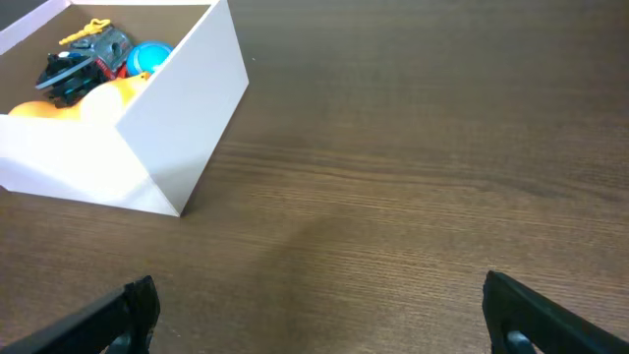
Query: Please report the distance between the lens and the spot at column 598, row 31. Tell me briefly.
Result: Close to 0.396 metres.
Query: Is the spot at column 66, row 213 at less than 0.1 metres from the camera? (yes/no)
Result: No
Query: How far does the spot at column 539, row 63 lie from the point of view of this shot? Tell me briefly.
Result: 0.365 metres, roughly.
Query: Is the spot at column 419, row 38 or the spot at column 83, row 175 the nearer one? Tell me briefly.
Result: The spot at column 83, row 175 is closer.
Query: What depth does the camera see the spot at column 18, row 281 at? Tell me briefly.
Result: It's about 0.246 metres away.
